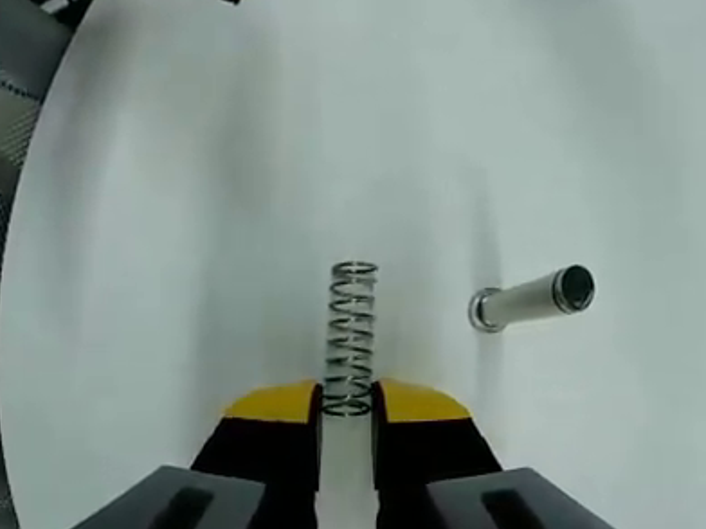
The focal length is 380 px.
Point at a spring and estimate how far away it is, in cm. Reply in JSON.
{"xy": [352, 277], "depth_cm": 12.6}
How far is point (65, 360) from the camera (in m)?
0.121
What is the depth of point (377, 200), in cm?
14.3
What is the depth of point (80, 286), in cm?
13.1
